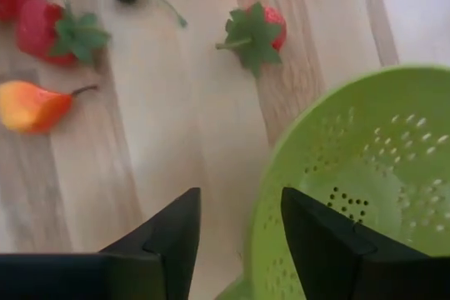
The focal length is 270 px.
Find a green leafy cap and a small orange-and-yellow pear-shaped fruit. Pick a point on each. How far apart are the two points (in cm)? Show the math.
Green leafy cap: pixel (256, 30), depth ≈ 14.8 cm
Small orange-and-yellow pear-shaped fruit: pixel (28, 106), depth ≈ 13.4 cm
Gap in the image plane ≈ 12.4 cm
Depth gap = 14.8 − 13.4 = 1.4 cm
Distance = √(gap in the image plane² + depth gap²) = √(12.4² + 1.4²) = 12.5 cm
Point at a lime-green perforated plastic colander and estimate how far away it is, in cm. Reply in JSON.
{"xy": [368, 167], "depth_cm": 16.4}
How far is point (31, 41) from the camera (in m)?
0.135
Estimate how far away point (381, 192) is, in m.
0.167
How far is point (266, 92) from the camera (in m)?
0.173
